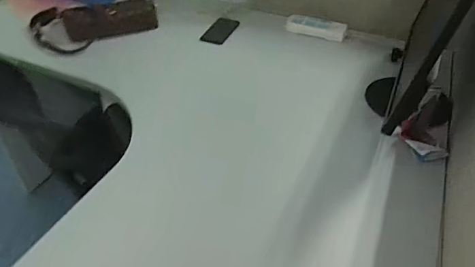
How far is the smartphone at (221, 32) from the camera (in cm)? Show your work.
Edge pixels: (199, 39), (239, 22)
Actual span across the view ≈ 13.7 cm
Span in the image = √((239 - 199)² + (39 - 22)²) = 43 px
Focal length ≈ 390 px
Depth = focal length × actual span / span in the image = 390 × 13.7 / 43 = 124.3 cm
